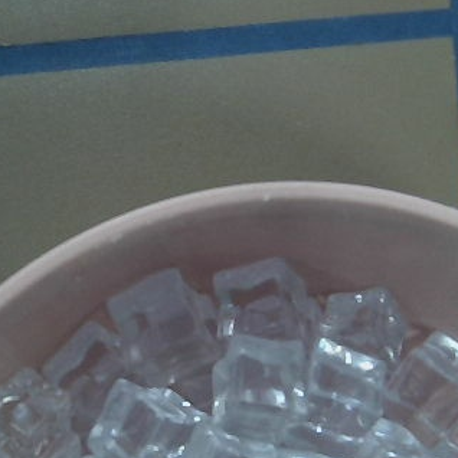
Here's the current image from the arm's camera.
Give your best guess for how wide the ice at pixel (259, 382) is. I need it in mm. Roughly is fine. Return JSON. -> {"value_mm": 24}
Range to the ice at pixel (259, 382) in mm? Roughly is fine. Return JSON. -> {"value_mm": 180}
